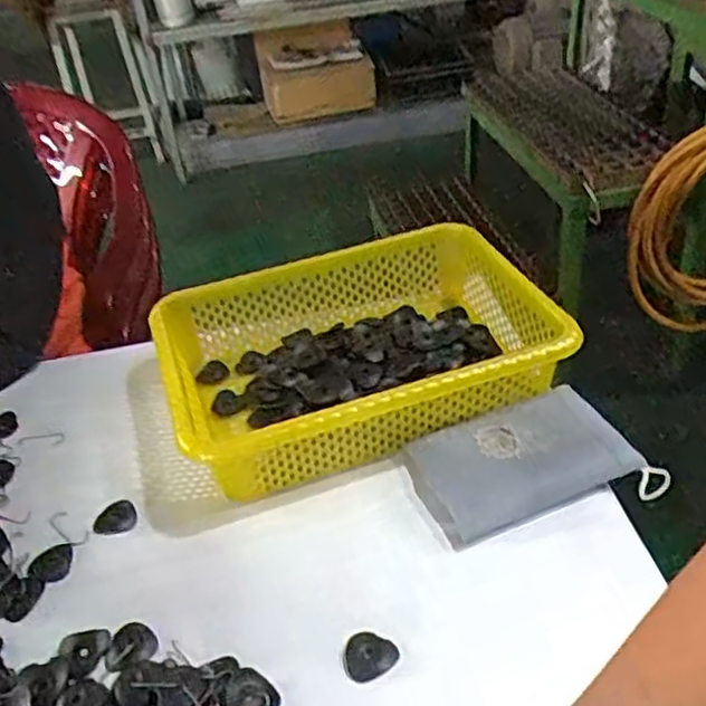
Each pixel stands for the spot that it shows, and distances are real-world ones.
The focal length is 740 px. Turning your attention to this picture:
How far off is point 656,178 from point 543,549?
91.4cm

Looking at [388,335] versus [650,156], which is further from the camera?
[650,156]

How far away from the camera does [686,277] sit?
1.359 meters

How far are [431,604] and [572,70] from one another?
1.695 m

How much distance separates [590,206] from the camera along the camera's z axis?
130.5cm

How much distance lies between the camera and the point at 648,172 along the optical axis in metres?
1.320

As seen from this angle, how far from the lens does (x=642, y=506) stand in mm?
593

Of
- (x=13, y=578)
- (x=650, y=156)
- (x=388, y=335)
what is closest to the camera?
(x=13, y=578)

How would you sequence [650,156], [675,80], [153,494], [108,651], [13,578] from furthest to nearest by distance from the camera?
1. [675,80]
2. [650,156]
3. [153,494]
4. [13,578]
5. [108,651]

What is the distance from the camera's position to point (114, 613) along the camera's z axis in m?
0.553

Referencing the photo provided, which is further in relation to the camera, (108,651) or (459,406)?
(459,406)

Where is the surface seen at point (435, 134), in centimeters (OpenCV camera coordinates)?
(23.2, -61.7, 208.4)

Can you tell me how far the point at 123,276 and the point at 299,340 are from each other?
50.2cm

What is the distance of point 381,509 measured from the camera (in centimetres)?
62.0

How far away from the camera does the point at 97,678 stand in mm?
515

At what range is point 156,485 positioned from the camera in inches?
25.84

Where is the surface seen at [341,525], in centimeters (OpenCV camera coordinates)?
(-1.0, 14.3, 61.0)

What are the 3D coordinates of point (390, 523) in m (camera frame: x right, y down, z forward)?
(0.031, 0.140, 0.605)

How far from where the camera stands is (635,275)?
1.312m

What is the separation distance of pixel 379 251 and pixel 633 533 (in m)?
0.384

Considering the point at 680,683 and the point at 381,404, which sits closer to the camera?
the point at 680,683

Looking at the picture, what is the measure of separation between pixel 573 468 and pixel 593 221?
0.817 metres

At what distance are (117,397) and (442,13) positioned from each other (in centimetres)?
187.2
